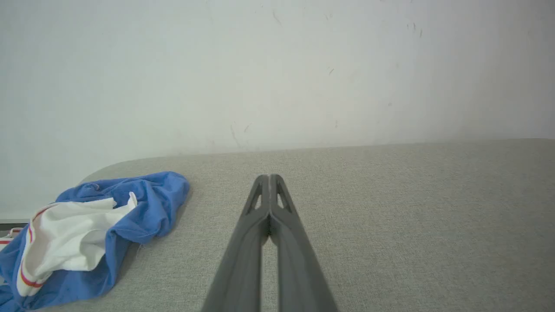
the point at 297,49 camera depth (millimetres) ... 444
the garment located at 87,238 depth (from camera) (millimetres) ... 209
the point at 480,52 z distance from camera (millimetres) ... 447
range to the point at 57,157 (millimetres) ... 586
range to the point at 192,38 (millimetres) ... 430
more distant of the point at 493,292 / the point at 200,157 ... point at 200,157
